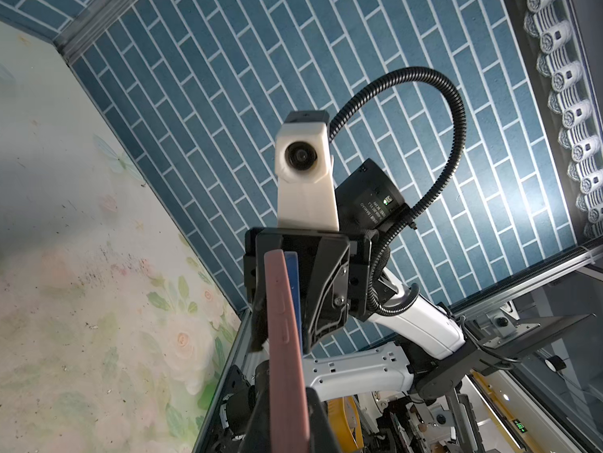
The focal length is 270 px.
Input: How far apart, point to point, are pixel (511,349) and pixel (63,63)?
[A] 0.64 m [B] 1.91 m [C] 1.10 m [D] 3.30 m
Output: C
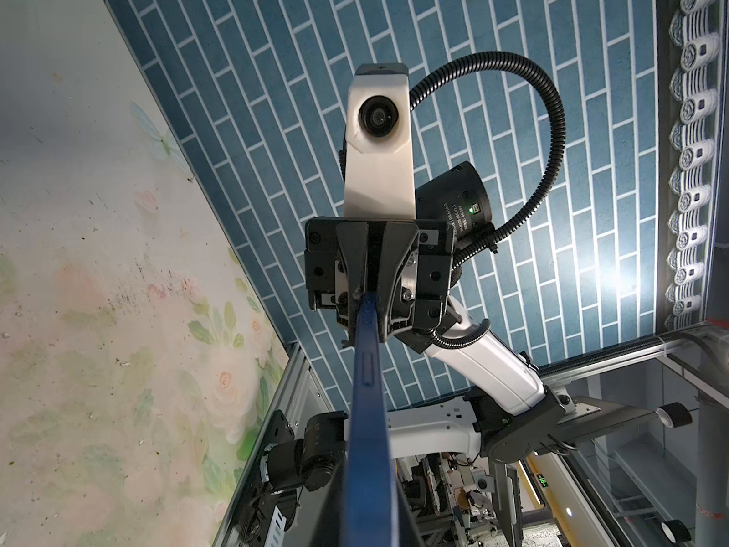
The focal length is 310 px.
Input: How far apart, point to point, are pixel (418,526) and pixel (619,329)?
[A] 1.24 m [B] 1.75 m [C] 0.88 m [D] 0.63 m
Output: C
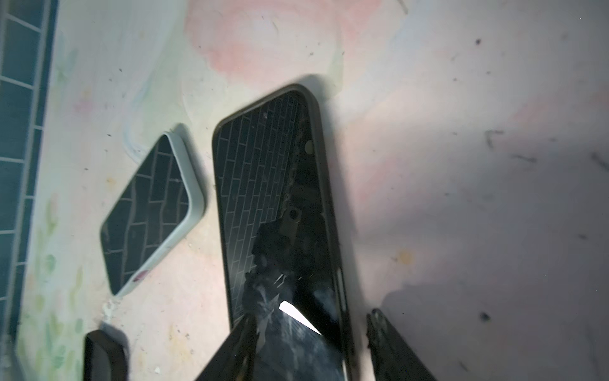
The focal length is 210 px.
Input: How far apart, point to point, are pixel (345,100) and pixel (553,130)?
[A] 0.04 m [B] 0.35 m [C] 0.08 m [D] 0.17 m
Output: C
